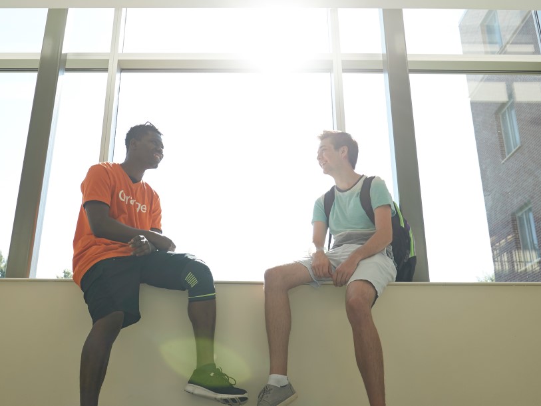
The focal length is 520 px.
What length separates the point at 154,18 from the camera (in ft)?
12.1

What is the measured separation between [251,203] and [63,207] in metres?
1.18

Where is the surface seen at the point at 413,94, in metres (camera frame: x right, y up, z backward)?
(0.99, 0.75, -3.69)

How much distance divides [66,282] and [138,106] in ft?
4.77

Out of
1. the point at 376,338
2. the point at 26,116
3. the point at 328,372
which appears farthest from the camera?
the point at 26,116

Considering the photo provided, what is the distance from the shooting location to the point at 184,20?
372 centimetres

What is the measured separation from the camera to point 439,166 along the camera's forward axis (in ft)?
11.5

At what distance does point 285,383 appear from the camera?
1.96 metres

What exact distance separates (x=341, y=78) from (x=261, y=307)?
1.75m

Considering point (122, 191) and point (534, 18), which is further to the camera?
point (534, 18)

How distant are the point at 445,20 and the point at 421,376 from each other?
8.47 ft

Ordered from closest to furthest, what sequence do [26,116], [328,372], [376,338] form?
1. [376,338]
2. [328,372]
3. [26,116]

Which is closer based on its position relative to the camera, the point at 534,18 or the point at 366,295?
the point at 366,295

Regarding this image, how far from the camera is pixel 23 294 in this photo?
246cm

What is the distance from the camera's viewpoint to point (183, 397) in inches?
89.0

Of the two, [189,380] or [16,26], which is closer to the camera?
[189,380]

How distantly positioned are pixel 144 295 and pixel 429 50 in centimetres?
259

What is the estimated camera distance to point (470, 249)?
3.32 m

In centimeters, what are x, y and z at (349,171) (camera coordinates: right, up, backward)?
(38, 15, -256)

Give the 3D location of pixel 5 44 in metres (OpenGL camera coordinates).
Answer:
(-1.84, 1.10, -3.52)

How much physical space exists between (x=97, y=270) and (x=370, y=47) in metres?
2.47

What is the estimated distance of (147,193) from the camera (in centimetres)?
247

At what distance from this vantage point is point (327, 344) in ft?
7.92
